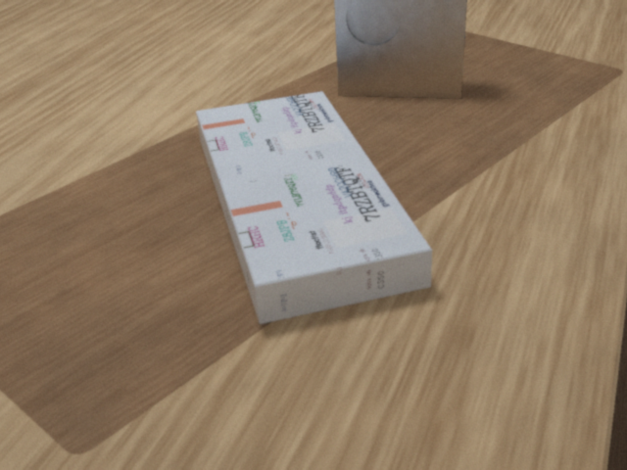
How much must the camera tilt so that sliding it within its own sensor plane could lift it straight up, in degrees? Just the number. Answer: 34
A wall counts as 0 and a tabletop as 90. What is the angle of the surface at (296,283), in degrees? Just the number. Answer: 1
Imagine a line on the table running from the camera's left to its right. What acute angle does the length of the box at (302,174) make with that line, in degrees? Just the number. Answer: 75
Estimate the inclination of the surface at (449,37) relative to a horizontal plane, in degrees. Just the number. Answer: 90
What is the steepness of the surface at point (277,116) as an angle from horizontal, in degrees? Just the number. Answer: 0
